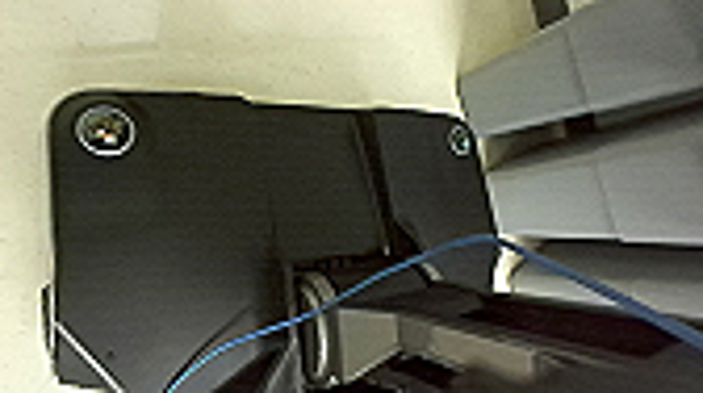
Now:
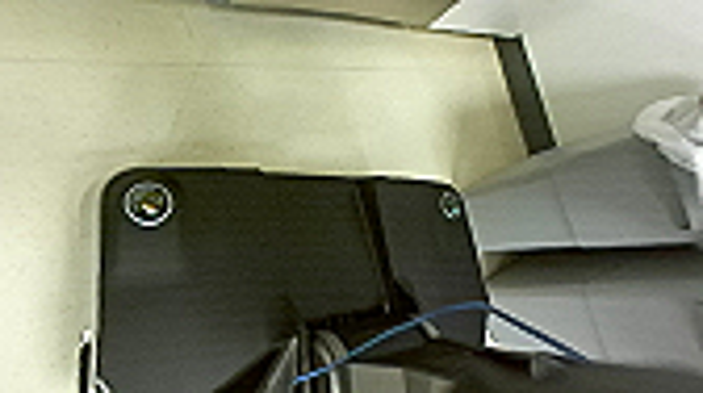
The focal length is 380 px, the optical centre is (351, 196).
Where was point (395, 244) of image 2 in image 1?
[397, 182]
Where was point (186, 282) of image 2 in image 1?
[157, 221]
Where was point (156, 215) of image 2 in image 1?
[117, 144]
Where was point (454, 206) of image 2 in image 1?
[463, 140]
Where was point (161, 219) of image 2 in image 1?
[123, 148]
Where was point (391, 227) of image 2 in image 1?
[392, 164]
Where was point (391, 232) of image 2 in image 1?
[392, 169]
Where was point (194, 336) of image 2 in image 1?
[169, 280]
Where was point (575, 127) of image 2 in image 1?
hidden
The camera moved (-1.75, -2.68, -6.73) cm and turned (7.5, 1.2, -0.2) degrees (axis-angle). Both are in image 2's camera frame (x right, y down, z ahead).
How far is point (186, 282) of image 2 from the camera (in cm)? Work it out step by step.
Match in image 1: (157, 221)
Lens distortion: small
Corrected for the turn = (157, 221) rotated by (-7.5, -1.2, 0.2) degrees = (143, 272)
Parallax in x = 143 − 186 = -43 px
Pixels from centre = 143 − 351 = -208 px
Depth = (focal length × move right − pixels from centre × move ahead) ÷ parallax = (380 × (-1.75) − (-208) × (-6.73)) ÷ (-43) = (-665 − 1399.84) ÷ (-43) = -2064.84 ÷ (-43) = 48.0 cm
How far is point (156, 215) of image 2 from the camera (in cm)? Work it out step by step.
Match in image 1: (117, 144)
Lens distortion: small
Corrected for the turn = (117, 144) rotated by (-7.5, -1.2, 0.2) degrees = (108, 193)
Parallax in x = 108 − 156 = -48 px
Pixels from centre = 108 − 351 = -243 px
Depth = (focal length × move right − pixels from centre × move ahead) ÷ parallax = (380 × (-1.75) − (-243) × (-6.73)) ÷ (-48) = (-665 − 1635.39) ÷ (-48) = -2300.39 ÷ (-48) = 47.9 cm
